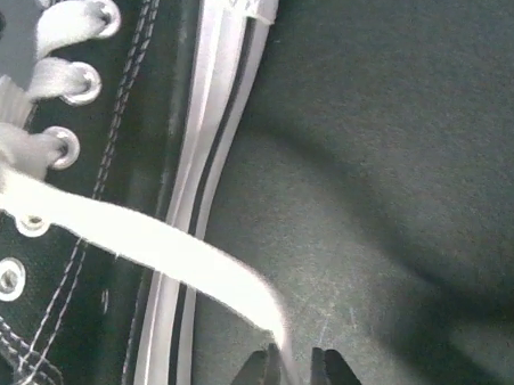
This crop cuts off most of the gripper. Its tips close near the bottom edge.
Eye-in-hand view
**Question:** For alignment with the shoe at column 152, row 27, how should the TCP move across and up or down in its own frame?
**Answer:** 3.6 centimetres to the left, then 6.6 centimetres up

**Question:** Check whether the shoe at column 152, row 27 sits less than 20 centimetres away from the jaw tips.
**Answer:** yep

